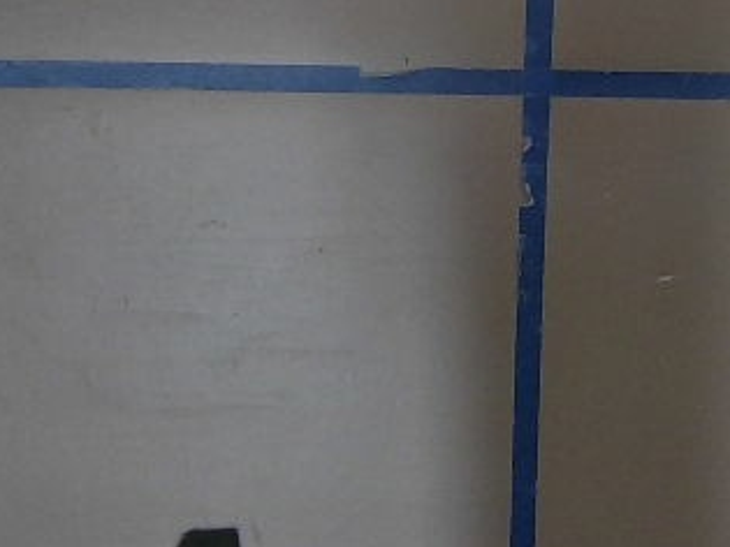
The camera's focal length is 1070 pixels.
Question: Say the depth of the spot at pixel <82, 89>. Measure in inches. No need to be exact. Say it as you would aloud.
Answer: sixteen inches

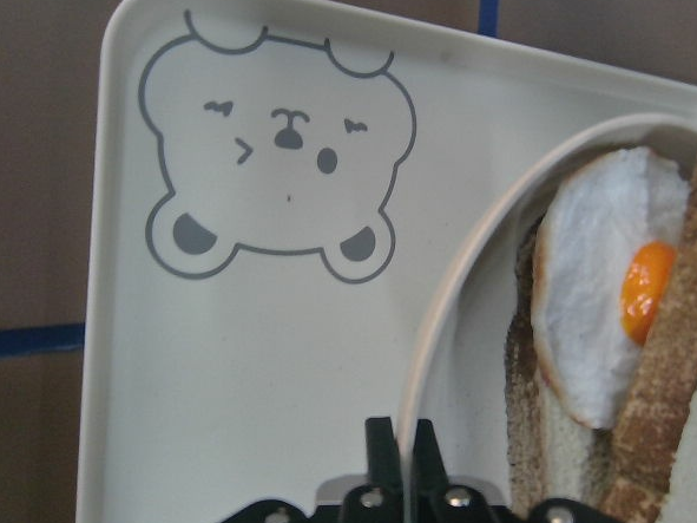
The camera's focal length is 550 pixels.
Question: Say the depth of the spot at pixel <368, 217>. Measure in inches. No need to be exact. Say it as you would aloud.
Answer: nine inches

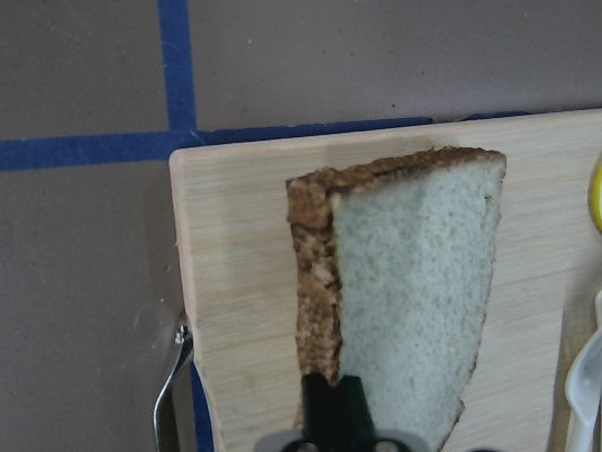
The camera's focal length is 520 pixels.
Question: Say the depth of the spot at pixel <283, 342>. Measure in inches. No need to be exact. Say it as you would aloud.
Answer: eight inches

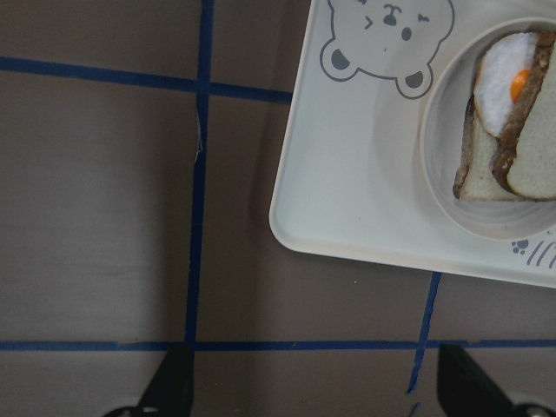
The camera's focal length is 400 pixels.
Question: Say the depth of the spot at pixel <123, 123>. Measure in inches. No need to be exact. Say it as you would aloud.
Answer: thirteen inches

